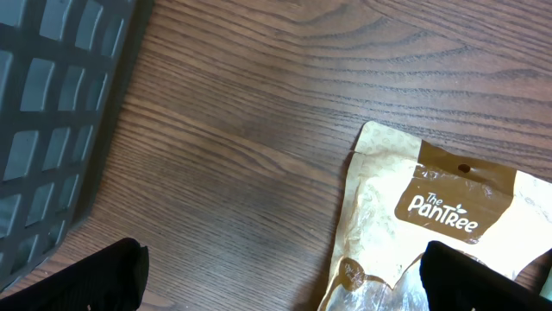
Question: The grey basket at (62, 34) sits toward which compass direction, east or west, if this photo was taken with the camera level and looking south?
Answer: East

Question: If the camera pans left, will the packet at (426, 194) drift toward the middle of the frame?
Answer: No

